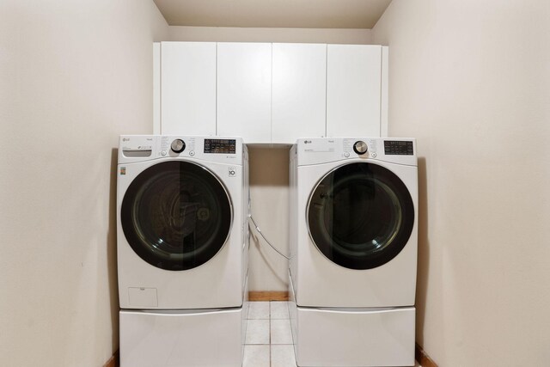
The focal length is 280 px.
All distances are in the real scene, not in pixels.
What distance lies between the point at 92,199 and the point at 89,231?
0.49 ft

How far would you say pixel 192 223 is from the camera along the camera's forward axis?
146 centimetres

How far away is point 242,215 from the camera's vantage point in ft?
5.15

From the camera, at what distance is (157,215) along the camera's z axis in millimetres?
1450

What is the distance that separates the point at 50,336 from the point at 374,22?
285 cm

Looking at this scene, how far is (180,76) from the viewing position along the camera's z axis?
2.00 meters

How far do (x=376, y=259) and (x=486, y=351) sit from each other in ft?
1.80

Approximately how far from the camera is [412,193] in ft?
4.83

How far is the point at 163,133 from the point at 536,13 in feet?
6.56

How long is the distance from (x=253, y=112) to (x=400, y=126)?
102 centimetres

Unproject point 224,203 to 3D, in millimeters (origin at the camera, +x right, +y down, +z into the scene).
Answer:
(-264, 104, 1455)

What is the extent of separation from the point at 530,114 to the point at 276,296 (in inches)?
82.2

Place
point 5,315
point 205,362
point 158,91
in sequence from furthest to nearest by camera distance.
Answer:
point 158,91
point 205,362
point 5,315

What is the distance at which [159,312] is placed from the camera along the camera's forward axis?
1.47 m

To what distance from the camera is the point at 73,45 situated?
1.19 m

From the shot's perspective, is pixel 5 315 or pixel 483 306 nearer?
pixel 5 315

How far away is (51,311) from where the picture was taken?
1081mm

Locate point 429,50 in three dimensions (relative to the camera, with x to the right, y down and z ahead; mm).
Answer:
(850, -734, 1526)

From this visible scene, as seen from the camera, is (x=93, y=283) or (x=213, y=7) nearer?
(x=93, y=283)

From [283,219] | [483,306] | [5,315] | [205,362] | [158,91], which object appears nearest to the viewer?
[5,315]

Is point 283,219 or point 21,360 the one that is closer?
point 21,360

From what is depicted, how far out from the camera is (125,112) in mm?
1623

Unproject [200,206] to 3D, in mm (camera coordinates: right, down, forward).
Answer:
(-393, 123, 1463)
